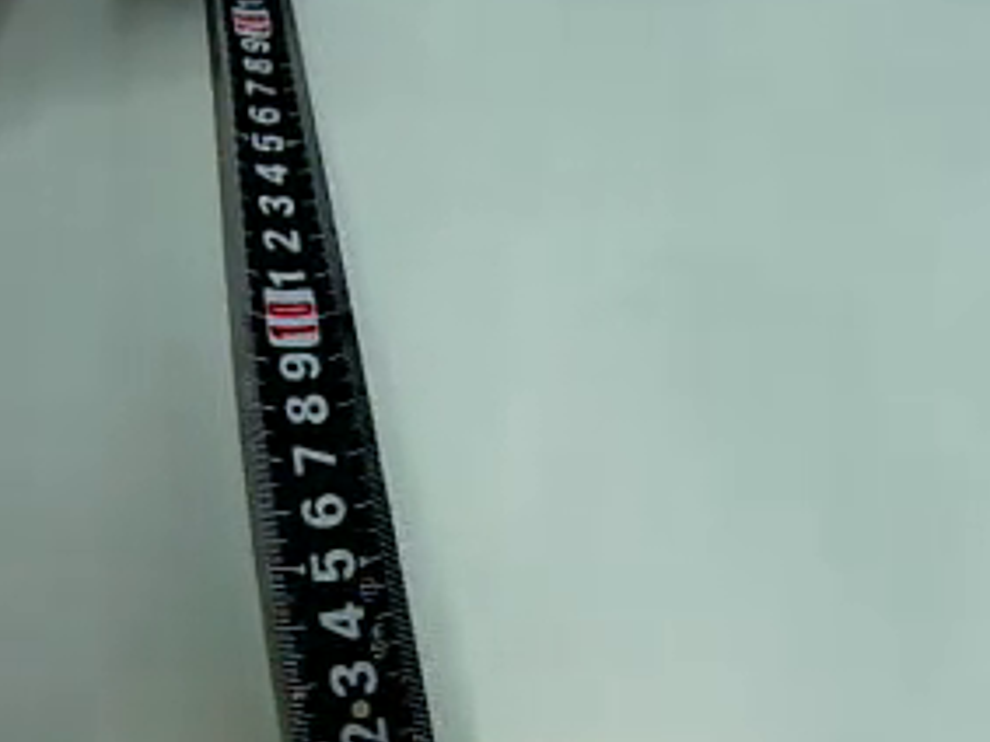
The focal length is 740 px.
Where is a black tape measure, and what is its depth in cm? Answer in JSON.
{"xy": [337, 621], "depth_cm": 11.4}
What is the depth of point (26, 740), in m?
0.13
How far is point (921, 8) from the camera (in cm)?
18.1
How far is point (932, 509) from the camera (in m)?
0.13
